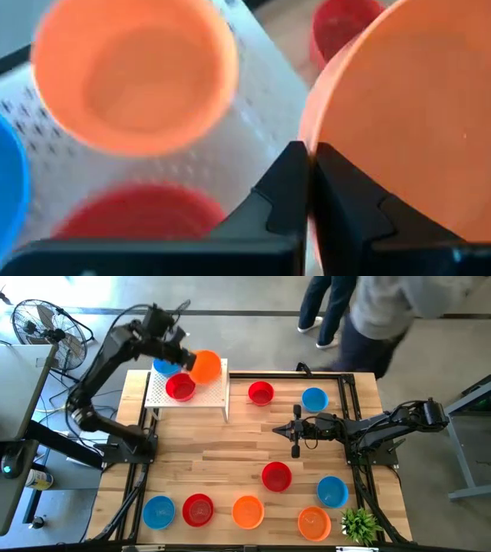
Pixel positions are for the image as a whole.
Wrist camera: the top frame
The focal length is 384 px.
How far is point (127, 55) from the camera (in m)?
0.28
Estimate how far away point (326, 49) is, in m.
0.51
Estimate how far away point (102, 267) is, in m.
0.03
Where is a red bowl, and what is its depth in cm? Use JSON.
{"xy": [133, 213], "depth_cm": 24.1}
